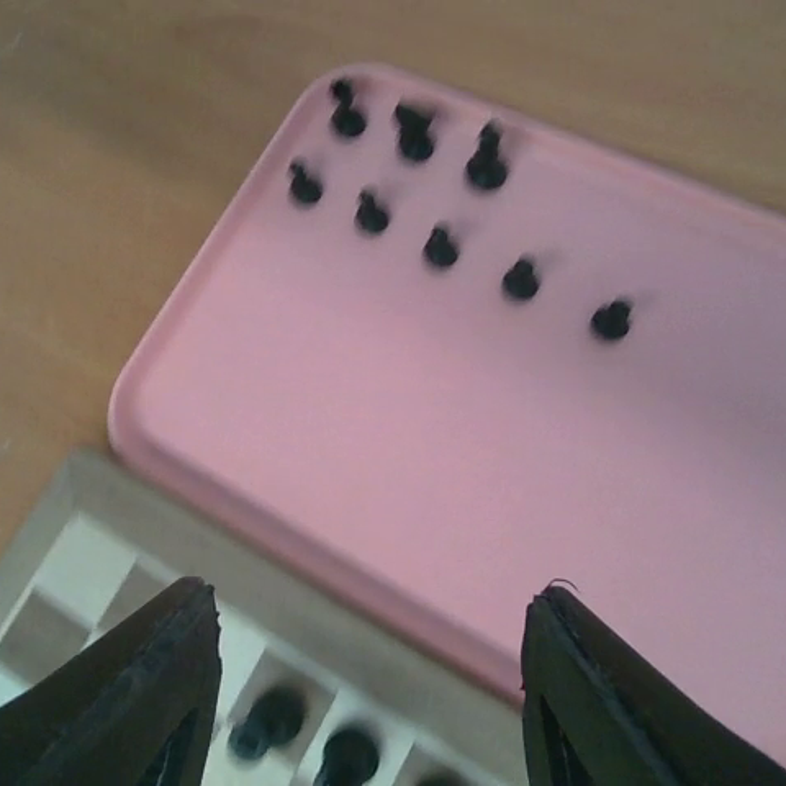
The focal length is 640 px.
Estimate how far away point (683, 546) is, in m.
0.247
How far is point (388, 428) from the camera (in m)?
0.272
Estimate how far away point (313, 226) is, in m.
0.302
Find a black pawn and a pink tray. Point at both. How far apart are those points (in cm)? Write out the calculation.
Black pawn: pixel (487, 167), depth ≈ 29.0 cm
Pink tray: pixel (431, 442), depth ≈ 26.9 cm
Difference across the image ≈ 12.6 cm
Depth difference = 29.0 − 26.9 = 2.1 cm
Straight-line distance = √(difference across the image² + depth difference²) = √(12.6² + 2.1²) = 12.8 cm
